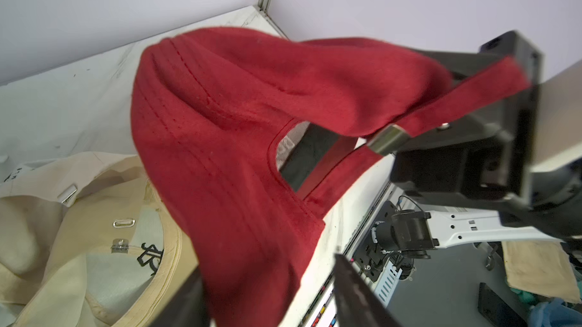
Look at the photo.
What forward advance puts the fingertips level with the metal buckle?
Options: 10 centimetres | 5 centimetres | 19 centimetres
5 centimetres
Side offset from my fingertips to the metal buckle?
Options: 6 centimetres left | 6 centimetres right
6 centimetres right
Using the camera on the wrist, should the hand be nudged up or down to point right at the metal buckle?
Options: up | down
up
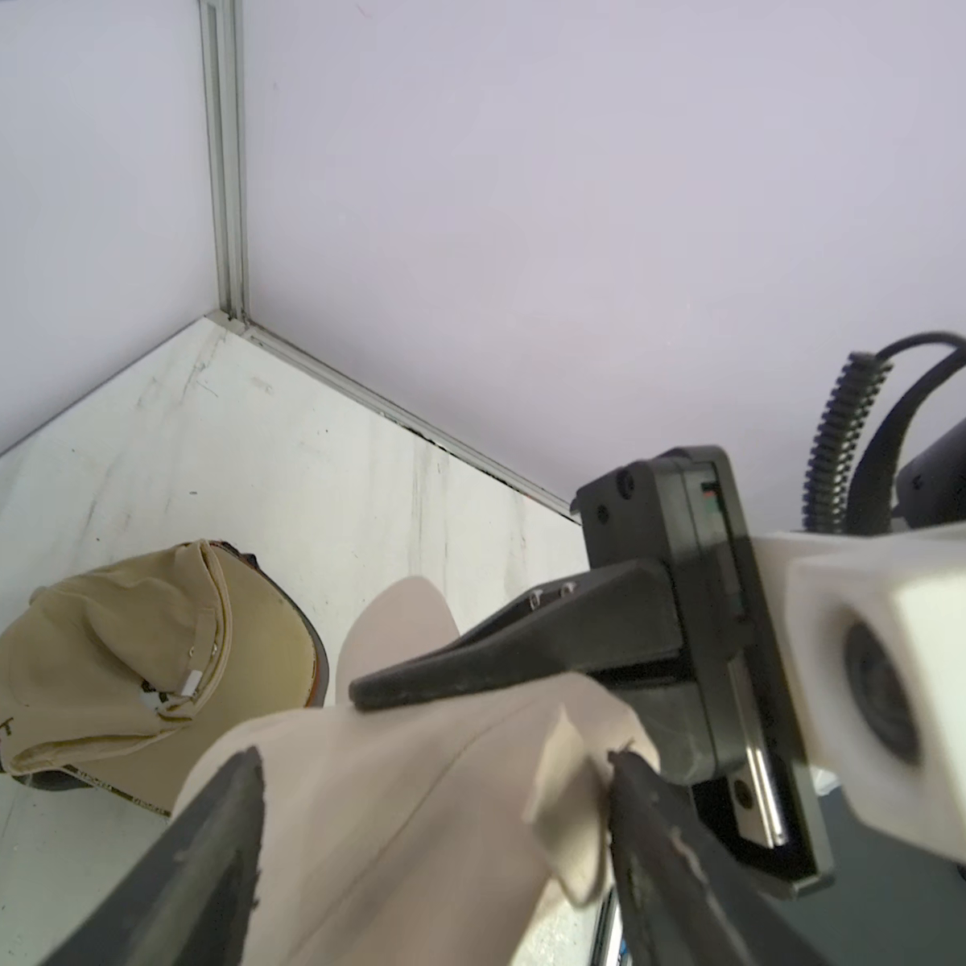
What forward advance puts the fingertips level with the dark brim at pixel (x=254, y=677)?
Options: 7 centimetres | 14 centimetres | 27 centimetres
27 centimetres
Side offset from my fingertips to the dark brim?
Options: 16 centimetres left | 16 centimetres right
16 centimetres left
